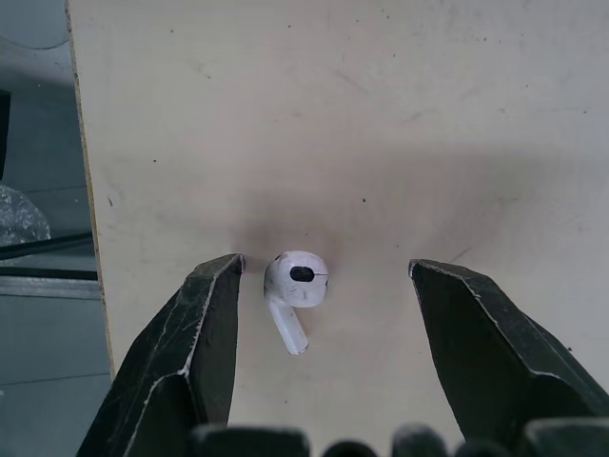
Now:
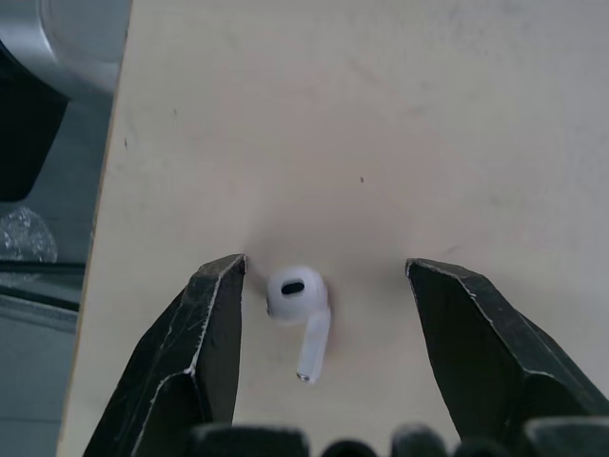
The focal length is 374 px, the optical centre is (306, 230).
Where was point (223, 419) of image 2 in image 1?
on the gripper
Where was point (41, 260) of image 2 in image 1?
[35, 236]
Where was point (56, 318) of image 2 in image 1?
[67, 288]
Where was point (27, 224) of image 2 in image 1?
[8, 201]
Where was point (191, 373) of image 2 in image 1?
on the gripper
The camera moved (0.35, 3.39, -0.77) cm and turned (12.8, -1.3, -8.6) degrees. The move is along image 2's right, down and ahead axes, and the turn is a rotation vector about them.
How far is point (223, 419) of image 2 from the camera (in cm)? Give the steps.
Match in image 1: it moves with the camera, so can't triangulate
Depth ~ 7.2 cm
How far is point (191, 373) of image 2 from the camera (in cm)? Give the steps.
Match in image 1: it moves with the camera, so can't triangulate
Depth ~ 6.0 cm
